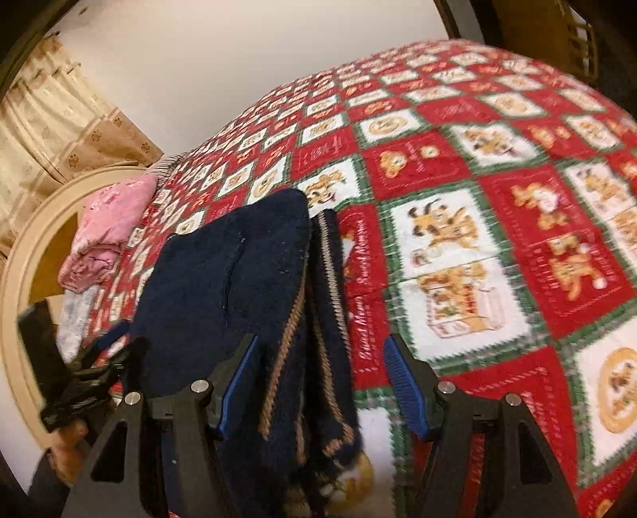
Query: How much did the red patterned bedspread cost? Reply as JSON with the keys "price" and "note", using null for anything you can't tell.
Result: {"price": null, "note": "The photo doesn't show what the bedspread cost."}
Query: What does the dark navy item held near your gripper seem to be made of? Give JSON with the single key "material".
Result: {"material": "fabric"}
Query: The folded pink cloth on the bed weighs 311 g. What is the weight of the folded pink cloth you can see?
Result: The folded pink cloth weighs 311 g.
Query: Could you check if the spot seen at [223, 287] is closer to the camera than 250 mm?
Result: Yep
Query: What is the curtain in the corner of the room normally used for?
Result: It is normally used to cover a window, for privacy or to block light.
